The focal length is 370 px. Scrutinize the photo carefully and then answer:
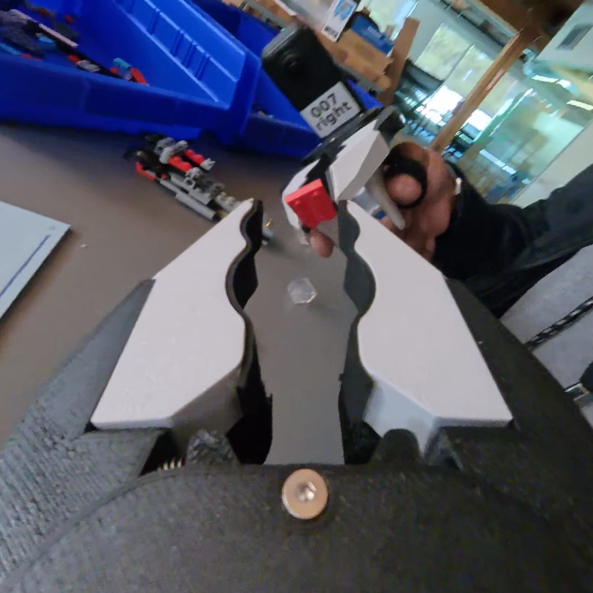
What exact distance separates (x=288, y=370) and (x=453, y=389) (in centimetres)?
17.0

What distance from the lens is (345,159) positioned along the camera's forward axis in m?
0.178

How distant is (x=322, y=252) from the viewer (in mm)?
229

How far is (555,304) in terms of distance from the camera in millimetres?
308

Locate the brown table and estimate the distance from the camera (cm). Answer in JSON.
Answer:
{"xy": [101, 198], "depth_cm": 24.6}

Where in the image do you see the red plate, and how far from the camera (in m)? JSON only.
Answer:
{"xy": [311, 201], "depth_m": 0.151}

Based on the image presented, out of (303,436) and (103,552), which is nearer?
(103,552)

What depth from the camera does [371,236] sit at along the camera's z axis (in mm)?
108

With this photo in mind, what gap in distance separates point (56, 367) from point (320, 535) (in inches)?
6.07

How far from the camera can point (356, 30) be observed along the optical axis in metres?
1.408

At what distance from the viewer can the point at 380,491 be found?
0.055 meters

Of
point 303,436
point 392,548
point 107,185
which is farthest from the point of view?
point 107,185

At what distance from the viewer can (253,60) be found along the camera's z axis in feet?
1.085

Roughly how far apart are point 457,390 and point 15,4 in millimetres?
546

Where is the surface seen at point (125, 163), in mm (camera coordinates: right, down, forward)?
(-137, -109, 287)

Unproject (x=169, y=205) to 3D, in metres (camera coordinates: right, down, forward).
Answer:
(-0.098, -0.073, 0.281)

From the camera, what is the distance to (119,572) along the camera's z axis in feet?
0.162

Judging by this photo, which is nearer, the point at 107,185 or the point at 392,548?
the point at 392,548

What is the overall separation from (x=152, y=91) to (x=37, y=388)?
23.4 centimetres
